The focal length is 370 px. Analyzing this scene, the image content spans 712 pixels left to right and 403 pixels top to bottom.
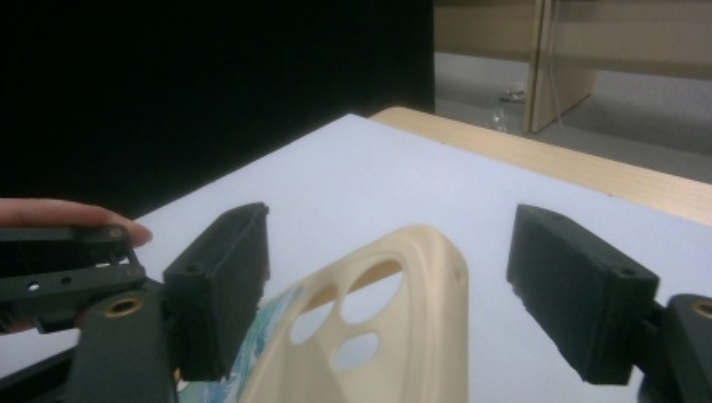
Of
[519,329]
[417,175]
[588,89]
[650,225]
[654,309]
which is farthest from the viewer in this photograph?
[588,89]

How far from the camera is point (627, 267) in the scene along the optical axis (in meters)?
0.067

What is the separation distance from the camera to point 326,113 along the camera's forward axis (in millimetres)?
1266

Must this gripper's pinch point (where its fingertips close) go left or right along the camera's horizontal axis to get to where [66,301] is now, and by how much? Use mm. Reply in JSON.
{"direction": "left", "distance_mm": 126}

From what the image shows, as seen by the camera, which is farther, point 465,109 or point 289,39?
point 465,109

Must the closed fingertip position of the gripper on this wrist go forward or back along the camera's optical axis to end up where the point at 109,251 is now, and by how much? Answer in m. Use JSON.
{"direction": "forward", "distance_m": 0.055}

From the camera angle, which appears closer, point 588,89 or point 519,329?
point 519,329

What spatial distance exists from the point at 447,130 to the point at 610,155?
4.275 feet

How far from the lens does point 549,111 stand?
1.710 meters

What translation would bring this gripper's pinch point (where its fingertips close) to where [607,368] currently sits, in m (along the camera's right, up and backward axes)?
(0.041, -0.026, 0.041)

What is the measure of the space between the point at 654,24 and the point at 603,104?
2.194ft

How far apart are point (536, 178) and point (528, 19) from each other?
1.411 m

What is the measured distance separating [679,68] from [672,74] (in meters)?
0.026

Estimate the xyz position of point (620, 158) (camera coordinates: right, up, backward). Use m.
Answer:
(1.059, 0.172, -1.449)

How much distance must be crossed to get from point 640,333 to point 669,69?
1.612 metres

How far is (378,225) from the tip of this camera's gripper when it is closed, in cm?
25.7

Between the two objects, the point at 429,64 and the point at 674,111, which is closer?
the point at 429,64

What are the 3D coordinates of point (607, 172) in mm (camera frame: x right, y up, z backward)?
(280, 33, -404)

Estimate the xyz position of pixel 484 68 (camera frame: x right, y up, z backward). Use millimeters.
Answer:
(880, 914, -2487)

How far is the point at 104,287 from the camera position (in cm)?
15.5

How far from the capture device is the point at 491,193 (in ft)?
1.237

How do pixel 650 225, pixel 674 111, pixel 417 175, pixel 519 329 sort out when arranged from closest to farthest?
pixel 519 329 < pixel 650 225 < pixel 417 175 < pixel 674 111

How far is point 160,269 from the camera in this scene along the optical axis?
1.213 feet

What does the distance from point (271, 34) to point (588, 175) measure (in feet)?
2.955

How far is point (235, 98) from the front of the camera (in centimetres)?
96.8

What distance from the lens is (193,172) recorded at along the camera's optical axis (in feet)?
2.988

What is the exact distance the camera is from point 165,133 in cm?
83.0
